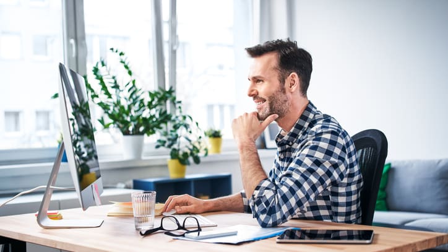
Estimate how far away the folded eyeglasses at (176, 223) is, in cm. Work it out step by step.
Opposite edges: (139, 230), (201, 230)
Physical size ≈ 18.4 cm
Size in pixels = 201 − 139 = 62 px
Focal length ≈ 560 px
Depth = focal length × physical size / size in pixels = 560 × 18.4 / 62 = 166.2 cm
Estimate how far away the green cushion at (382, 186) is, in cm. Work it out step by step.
Opposite edges: (385, 163), (381, 211)
Physical size ≈ 35.7 cm
Size in pixels = √((385 − 381)² + (211 − 163)²) = 48 px
Depth = focal length × physical size / size in pixels = 560 × 35.7 / 48 = 416.5 cm
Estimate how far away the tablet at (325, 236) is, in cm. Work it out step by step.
Opposite edges: (278, 235), (373, 237)
Physical size ≈ 24.4 cm
Size in pixels = √((373 − 278)² + (237 − 235)²) = 95 px
Depth = focal length × physical size / size in pixels = 560 × 24.4 / 95 = 143.8 cm
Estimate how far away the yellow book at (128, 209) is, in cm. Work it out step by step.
Opposite edges: (109, 210), (162, 210)
Physical size ≈ 20.0 cm
Size in pixels = 162 − 109 = 53 px
Depth = focal length × physical size / size in pixels = 560 × 20.0 / 53 = 211.3 cm
